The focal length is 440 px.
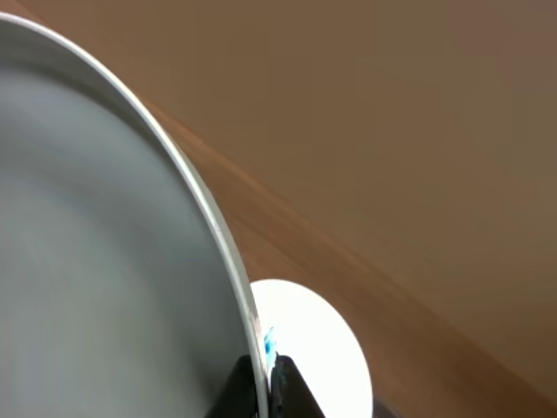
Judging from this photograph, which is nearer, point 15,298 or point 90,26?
point 15,298

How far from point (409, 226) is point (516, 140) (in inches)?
6.68

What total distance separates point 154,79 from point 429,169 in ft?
1.210

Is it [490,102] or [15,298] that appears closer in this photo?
[15,298]

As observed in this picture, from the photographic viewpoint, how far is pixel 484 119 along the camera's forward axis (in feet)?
1.669

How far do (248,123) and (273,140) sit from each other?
1.55 inches

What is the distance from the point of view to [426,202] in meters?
0.583

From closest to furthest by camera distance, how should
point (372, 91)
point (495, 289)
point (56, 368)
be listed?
point (56, 368) → point (372, 91) → point (495, 289)

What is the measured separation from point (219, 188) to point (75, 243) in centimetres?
43.3

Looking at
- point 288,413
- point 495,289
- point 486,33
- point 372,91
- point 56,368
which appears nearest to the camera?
point 288,413

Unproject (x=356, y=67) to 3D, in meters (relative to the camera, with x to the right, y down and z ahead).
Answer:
(0.088, -0.161, 0.507)

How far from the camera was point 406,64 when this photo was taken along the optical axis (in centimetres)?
49.4

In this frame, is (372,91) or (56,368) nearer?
(56,368)

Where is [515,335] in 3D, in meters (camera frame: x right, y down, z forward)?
(0.360, 0.193, 0.677)

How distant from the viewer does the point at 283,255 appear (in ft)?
1.821

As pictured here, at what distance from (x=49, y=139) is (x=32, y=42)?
26mm

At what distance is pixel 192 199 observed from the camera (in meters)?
0.109

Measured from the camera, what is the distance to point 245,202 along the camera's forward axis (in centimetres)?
57.6

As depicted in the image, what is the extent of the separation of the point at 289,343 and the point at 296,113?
0.277m

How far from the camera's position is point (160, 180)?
11.2 cm

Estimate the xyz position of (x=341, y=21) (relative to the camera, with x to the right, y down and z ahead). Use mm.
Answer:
(68, -204, 482)

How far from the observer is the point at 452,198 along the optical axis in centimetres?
57.3

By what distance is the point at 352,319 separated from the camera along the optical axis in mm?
559
